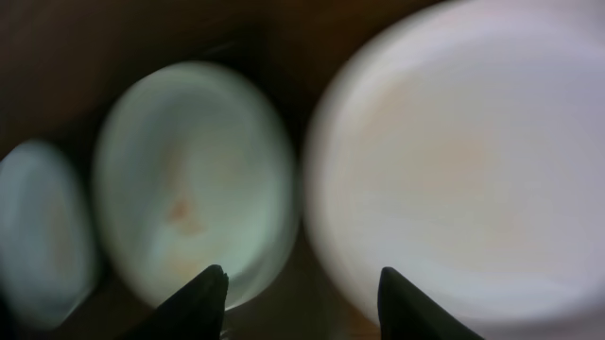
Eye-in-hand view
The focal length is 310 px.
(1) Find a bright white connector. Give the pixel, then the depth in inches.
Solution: The camera can't see the bright white connector from here.
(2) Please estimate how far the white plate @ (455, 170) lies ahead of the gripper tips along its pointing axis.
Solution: approx. 3.4 in
